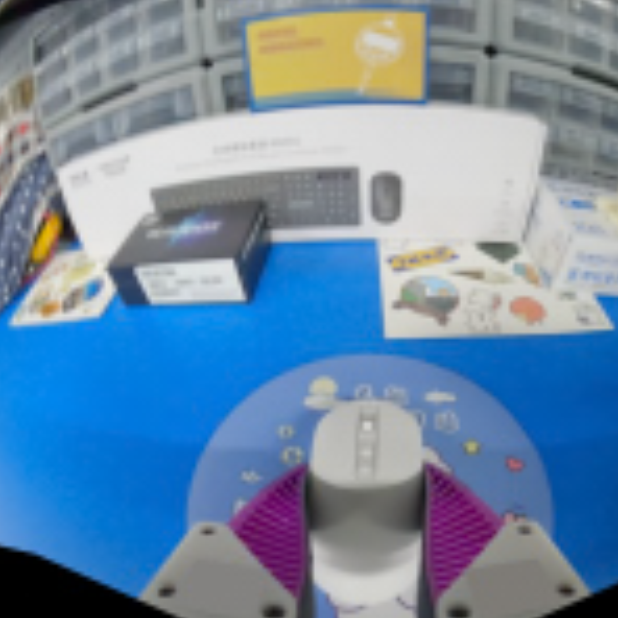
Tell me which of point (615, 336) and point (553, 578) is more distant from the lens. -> Point (615, 336)
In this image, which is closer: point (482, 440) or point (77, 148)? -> Point (482, 440)
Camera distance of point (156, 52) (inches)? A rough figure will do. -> Approximately 12 inches
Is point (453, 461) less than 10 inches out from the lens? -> Yes
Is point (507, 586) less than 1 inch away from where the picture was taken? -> No
